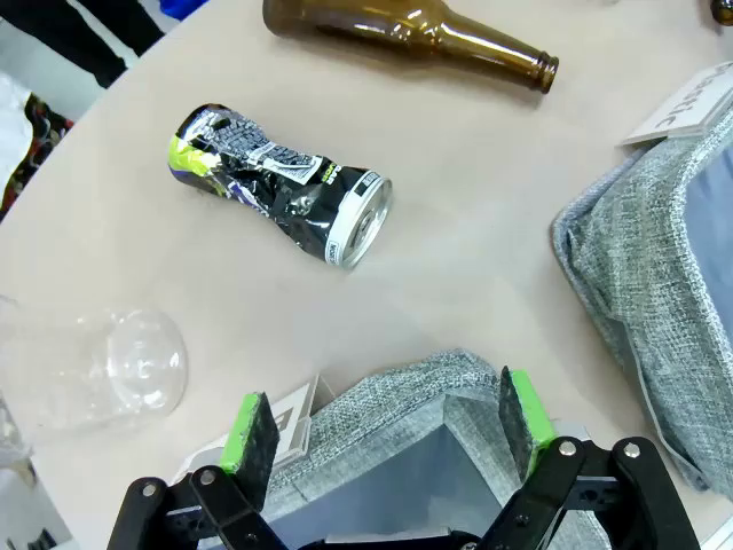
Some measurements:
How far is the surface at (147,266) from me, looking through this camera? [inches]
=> 11
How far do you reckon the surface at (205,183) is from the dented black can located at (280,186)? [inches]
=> 2
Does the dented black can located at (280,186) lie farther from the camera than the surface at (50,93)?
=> no
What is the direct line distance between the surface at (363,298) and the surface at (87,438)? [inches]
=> 10
